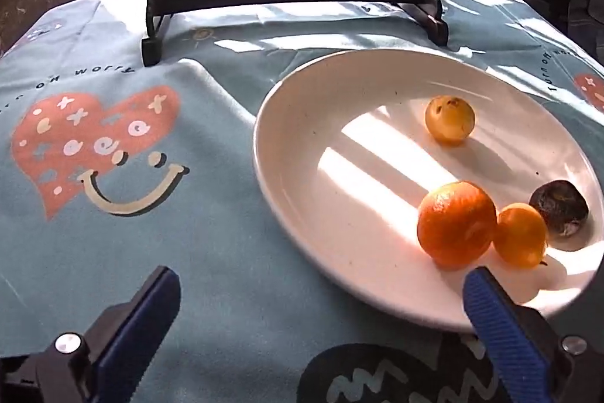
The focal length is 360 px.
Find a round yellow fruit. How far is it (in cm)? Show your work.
Position in the image: (449, 119)
Opposite edges: (449, 95), (449, 146)
Apparent size = 146 - 95 = 51 px
Actual size: about 3.9 cm
Depth = focal length * actual size / apparent size = 360 * 3.9 / 51 = 27.5 cm
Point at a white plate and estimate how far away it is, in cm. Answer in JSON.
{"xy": [274, 171], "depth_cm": 20.5}
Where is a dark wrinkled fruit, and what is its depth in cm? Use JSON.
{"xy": [559, 206], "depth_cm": 19.9}
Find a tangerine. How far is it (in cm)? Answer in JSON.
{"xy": [458, 224], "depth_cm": 17.1}
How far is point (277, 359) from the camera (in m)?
0.16
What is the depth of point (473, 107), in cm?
30.5
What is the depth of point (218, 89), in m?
0.29
